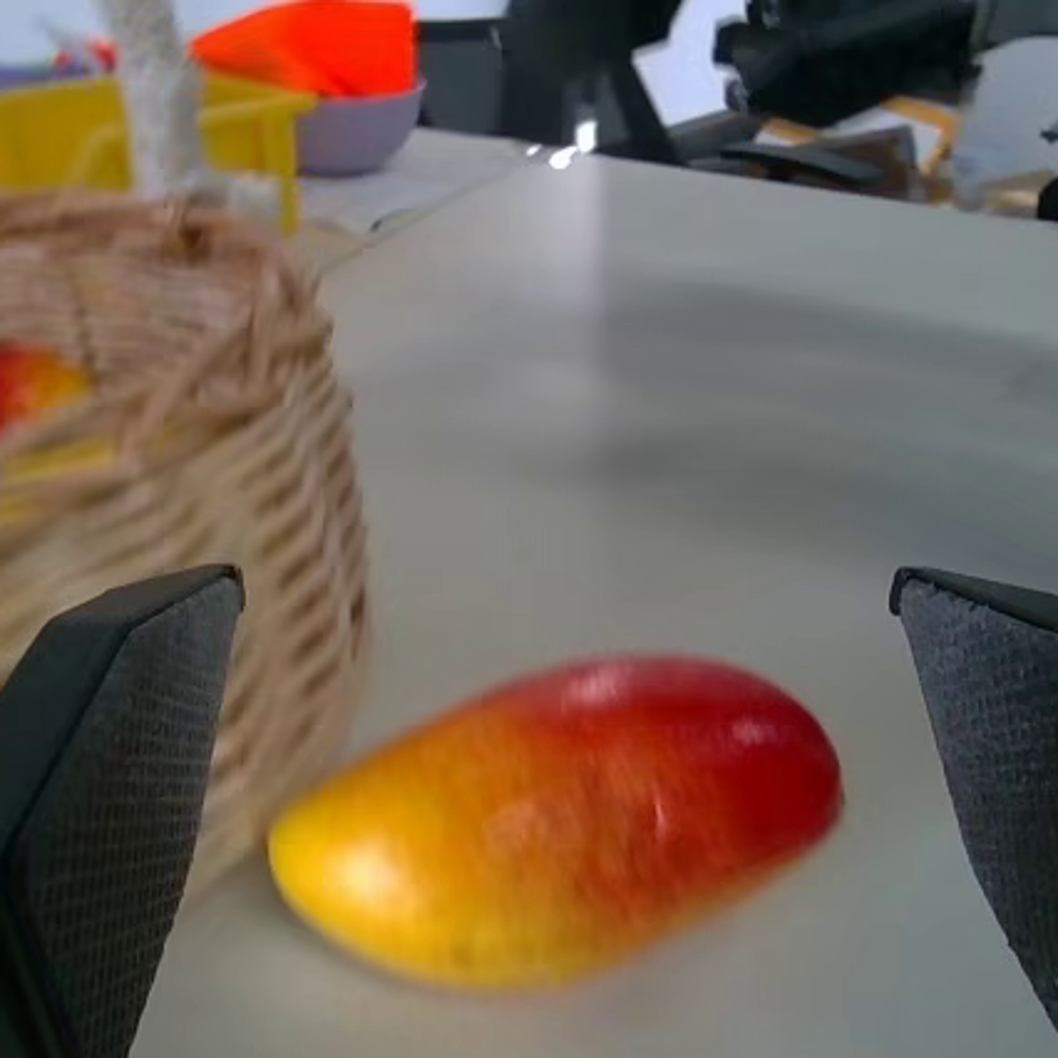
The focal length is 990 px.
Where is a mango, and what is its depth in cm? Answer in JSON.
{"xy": [560, 813], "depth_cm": 17.2}
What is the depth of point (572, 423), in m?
0.383
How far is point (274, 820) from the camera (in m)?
0.197
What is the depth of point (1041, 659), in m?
0.077
